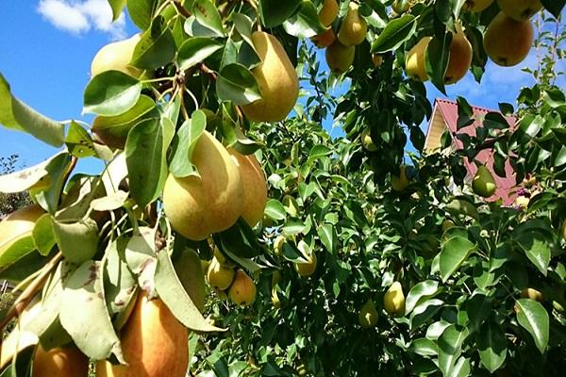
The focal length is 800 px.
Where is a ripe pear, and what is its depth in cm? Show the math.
Pixel: (205, 192)
Edges: (189, 238), (221, 144)
Apparent span = √((221 - 189)² + (238 - 144)²) = 99 px
Real span ≈ 8.8 cm
Distance = focal length × real span / apparent span = 800 × 8.8 / 99 = 71.1 cm
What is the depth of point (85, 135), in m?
0.734
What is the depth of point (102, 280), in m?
0.666
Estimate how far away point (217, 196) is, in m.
0.704
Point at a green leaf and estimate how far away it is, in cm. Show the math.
Pixel: (89, 314)
Edges: (76, 269), (101, 359)
Apparent span = √((101 - 76)² + (359 - 269)²) = 93 px
Real span ≈ 7.5 cm
Distance = focal length × real span / apparent span = 800 × 7.5 / 93 = 64.5 cm
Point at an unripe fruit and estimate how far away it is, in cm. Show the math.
Pixel: (273, 81)
Edges: (270, 34), (273, 121)
Apparent span = √((273 - 270)² + (121 - 34)²) = 87 px
Real span ≈ 8.8 cm
Distance = focal length × real span / apparent span = 800 × 8.8 / 87 = 80.9 cm
